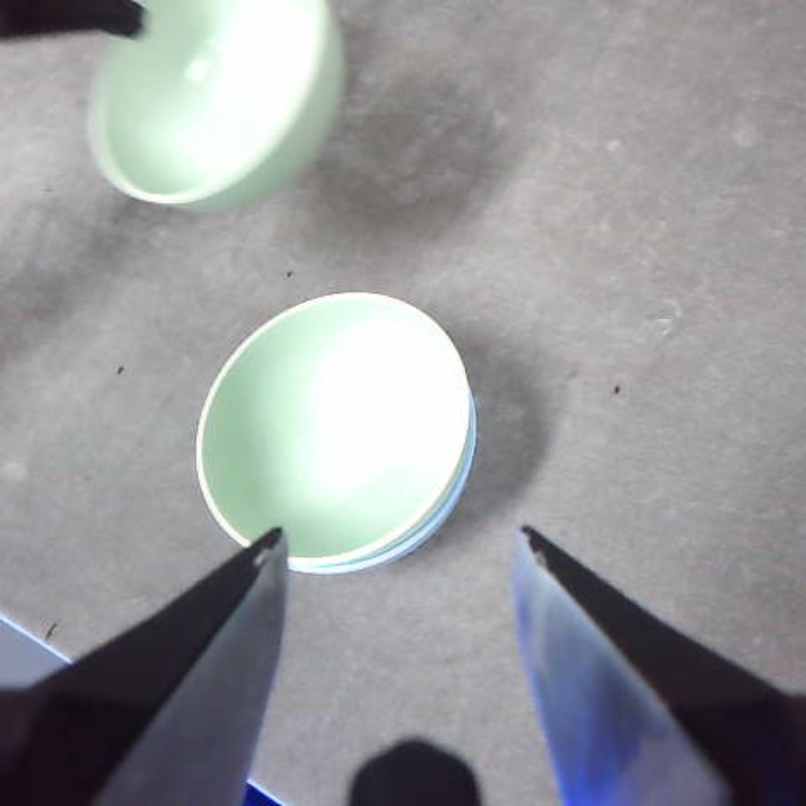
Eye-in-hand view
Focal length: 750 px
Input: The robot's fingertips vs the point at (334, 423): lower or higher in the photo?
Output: lower
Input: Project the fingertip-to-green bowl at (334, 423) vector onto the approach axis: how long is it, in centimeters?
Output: 26.4 centimetres
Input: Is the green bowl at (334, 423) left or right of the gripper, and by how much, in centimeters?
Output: 3.6 centimetres left
